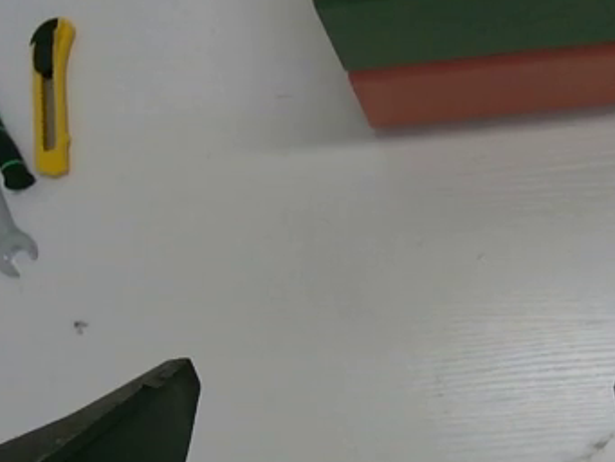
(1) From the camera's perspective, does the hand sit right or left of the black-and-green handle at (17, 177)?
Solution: right
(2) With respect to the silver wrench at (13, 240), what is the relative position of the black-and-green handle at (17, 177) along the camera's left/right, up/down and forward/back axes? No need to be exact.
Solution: right by 0.00 m, up by 0.04 m, forward by 0.00 m
